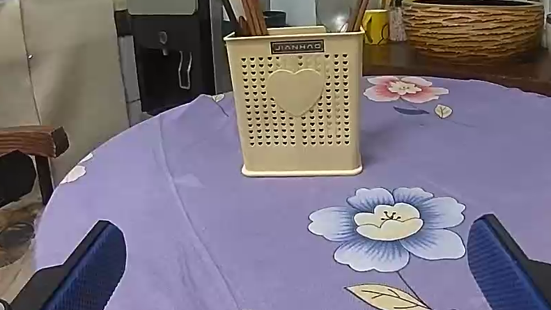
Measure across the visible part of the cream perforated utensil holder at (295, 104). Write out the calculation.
Actual size ≈ 12.8 cm
Opposite edges: (234, 101), (358, 100)
Apparent size = √((358 − 234)² + (101 − 100)²) = 124 px
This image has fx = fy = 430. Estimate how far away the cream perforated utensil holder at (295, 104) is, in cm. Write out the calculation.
Depth = focal length × actual size ÷ apparent size = 430 × 12.8 ÷ 124 = 44.4 cm
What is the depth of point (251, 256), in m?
0.33
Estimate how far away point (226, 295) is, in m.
0.28
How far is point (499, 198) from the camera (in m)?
0.37
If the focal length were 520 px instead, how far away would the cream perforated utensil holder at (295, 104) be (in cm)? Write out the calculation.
Depth = focal length × actual size ÷ apparent size = 520 × 12.8 ÷ 124 = 53.7 cm
